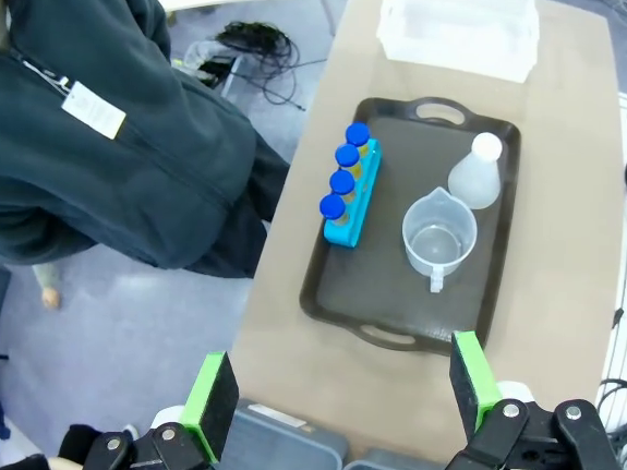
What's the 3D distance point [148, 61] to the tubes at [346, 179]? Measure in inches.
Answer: 12.9 in
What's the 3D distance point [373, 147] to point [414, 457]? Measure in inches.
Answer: 18.9 in
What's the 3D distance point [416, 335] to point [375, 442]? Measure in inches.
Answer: 6.9 in
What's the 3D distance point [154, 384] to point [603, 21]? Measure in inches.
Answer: 81.8 in
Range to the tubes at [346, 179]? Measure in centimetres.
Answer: 54.1 cm
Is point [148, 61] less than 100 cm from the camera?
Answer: yes
